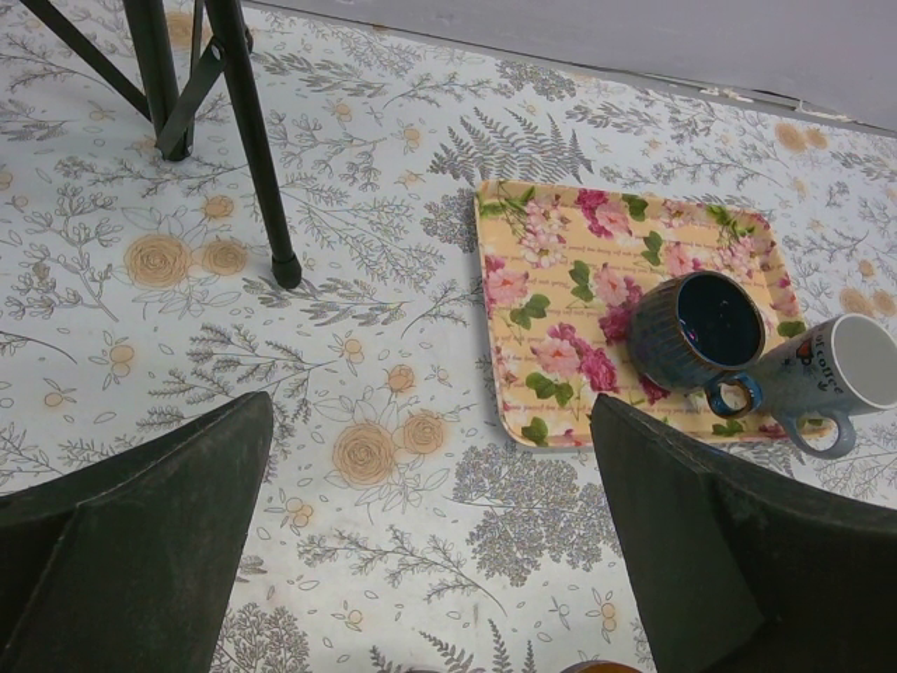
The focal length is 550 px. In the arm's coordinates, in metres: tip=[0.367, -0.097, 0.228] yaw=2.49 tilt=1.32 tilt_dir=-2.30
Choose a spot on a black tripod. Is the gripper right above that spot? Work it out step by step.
Black tripod: at (178, 125)
Where the gripper would land: (332, 509)
Gap right in the image ≈ -0.116 m
Gap up in the image ≈ 0.196 m
Image right, in the arm's axes = (cos(yaw), sin(yaw)) = (cos(2.49), sin(2.49)) = (-0.795, 0.606)
Image up, in the arm's axes = (-sin(yaw), cos(yaw)) = (-0.606, -0.795)
Move = gap right × image right + gap up × image up = -0.116 × (-0.795, 0.606) + 0.196 × (-0.606, -0.795) = (-0.027, -0.226) m
Target = tip + move = (0.367, -0.097) + (-0.027, -0.226) = (0.340, -0.323) m
Length of the move = √((-0.027)² + (-0.226)²) = 0.228 m
Lined up (within 0.02 m)? 0.228 ≥ 0.02, so no
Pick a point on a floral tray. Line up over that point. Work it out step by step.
Floral tray: at (571, 255)
Where the gripper would land: (332, 509)
Gap right in the image ≈ 0.172 m
Gap up in the image ≈ 0.204 m
Image right, in the arm's axes = (cos(yaw), sin(yaw)) = (cos(2.49), sin(2.49)) = (-0.795, 0.606)
Image up, in the arm's axes = (-sin(yaw), cos(yaw)) = (-0.606, -0.795)
Move = gap right × image right + gap up × image up = 0.172 × (-0.795, 0.606) + 0.204 × (-0.606, -0.795) = (-0.260, -0.058) m
Target = tip + move = (0.367, -0.097) + (-0.260, -0.058) = (0.107, -0.155) m
Length of the move = √((-0.260)² + (-0.058)²) = 0.266 m
Lined up before moving (within 0.02 m)? 0.266 ≥ 0.02, so no
